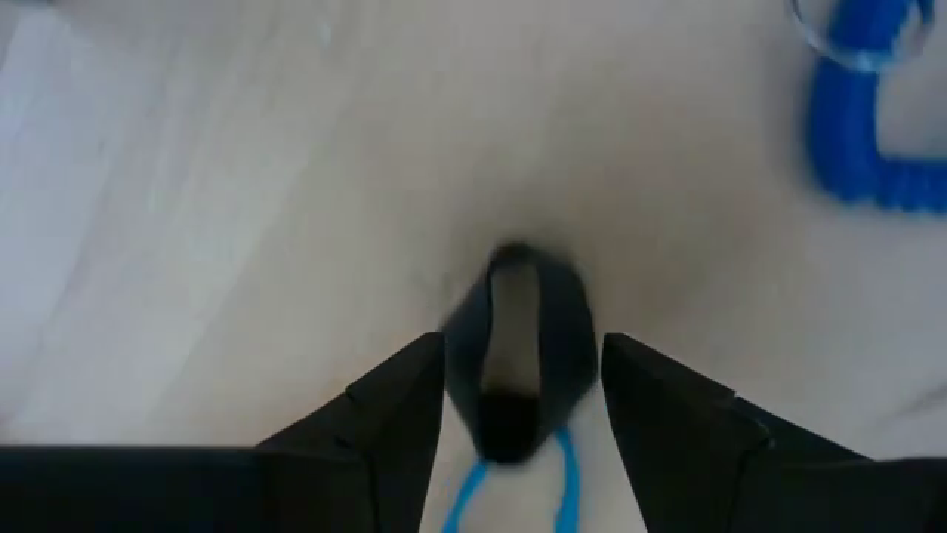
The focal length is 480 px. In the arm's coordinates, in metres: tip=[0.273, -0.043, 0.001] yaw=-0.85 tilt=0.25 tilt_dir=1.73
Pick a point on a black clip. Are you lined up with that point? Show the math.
Black clip: at (515, 348)
Spot straight below the gripper: (521, 354)
Offset right in the picture ≈ 0.000 m
Offset up in the picture ≈ 0.004 m
Picture right, in the arm's axes = (cos(yaw), sin(yaw)) = (cos(-0.85), sin(-0.85)) = (0.660, -0.751)
Picture up, in the arm's axes = (-sin(yaw), cos(yaw)) = (0.751, 0.660)
Move = offset right × picture right + offset up × picture up = 0.000 × (0.660, -0.751) + 0.004 × (0.751, 0.660) = (0.003, 0.003) m
New position = tip + move = (0.273, -0.043) + (0.003, 0.003) = (0.276, -0.040) m
Length of the move = √(0.003² + 0.003²) = 0.004 m
Lined up (within 0.02 m)? 0.004 < 0.02, so yes
